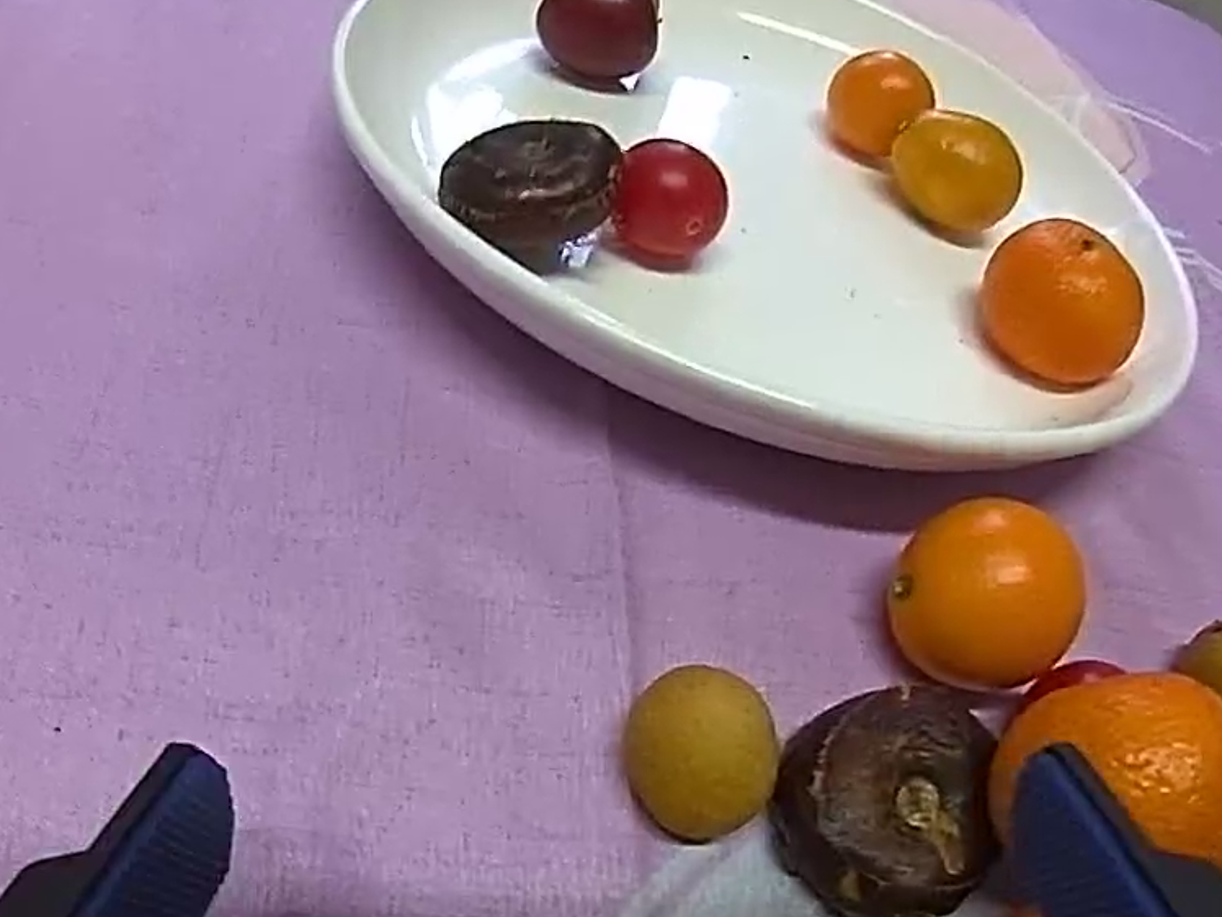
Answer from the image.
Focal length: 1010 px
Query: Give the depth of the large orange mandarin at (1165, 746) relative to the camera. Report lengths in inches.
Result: 5.0 inches
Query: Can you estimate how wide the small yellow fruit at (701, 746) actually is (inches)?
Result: 1.0 inches
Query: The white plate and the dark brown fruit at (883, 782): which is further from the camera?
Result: the white plate
